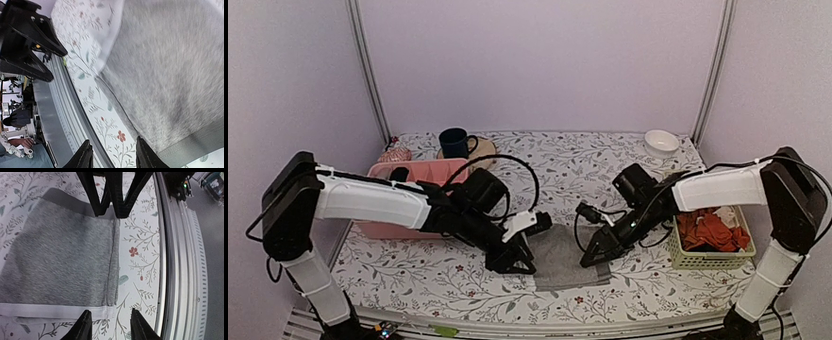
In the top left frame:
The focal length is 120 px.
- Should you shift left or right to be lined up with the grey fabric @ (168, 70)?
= right
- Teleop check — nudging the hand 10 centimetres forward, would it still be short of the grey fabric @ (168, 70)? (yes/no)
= no
